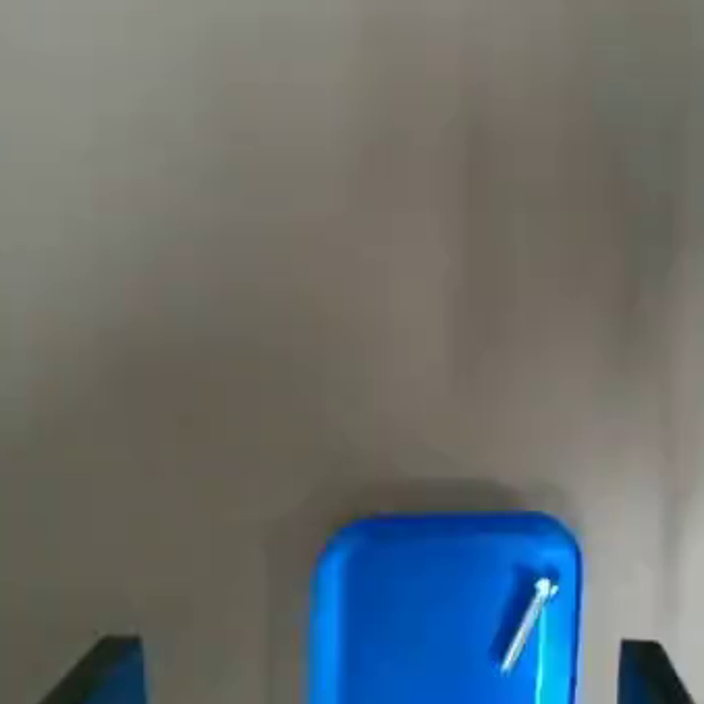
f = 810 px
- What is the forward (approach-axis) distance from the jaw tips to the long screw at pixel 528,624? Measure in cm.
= 9.9
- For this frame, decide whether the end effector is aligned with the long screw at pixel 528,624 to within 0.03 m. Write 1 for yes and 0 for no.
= 0
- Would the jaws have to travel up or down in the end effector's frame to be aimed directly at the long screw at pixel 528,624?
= down
